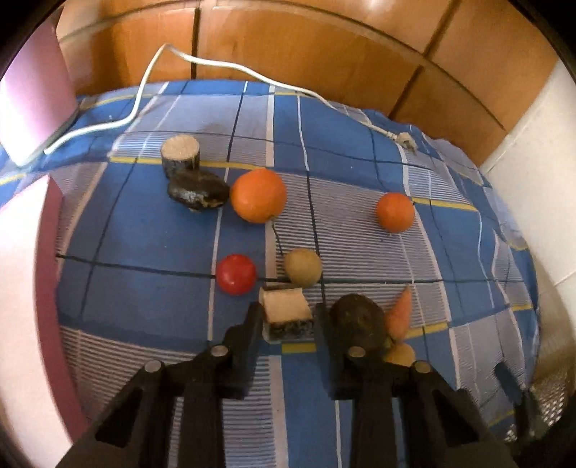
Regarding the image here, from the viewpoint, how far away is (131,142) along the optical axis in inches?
6.84

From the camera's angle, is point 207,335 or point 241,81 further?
point 241,81

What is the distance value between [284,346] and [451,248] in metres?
0.234

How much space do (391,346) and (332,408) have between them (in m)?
0.057

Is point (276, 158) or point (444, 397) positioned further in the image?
point (276, 158)

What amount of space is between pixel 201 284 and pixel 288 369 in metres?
0.077

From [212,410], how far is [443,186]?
12.99 inches

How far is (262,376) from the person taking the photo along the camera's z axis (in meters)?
0.117

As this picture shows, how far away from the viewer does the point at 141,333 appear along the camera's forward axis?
109 millimetres

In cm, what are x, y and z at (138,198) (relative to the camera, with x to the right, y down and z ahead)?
(-12.2, -4.3, 15.0)

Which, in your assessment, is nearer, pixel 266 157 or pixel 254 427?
pixel 254 427

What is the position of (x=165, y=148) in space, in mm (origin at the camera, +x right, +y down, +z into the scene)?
(-101, -85, 150)

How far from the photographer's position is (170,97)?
0.742ft

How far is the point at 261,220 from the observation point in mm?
157

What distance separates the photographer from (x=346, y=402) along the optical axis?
0.117 m

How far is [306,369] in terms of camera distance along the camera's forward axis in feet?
0.409

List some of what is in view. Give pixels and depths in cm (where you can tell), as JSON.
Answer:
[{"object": "red fruit", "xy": [236, 274], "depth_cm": 12.6}, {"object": "dark avocado", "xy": [356, 320], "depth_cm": 12.6}, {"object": "pink kettle", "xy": [32, 94]}, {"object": "cut wooden block", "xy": [286, 317], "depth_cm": 11.3}, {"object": "carrot", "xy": [400, 317], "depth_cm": 14.0}, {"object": "pink tray", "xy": [22, 288]}]

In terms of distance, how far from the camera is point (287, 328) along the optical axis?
11.4cm
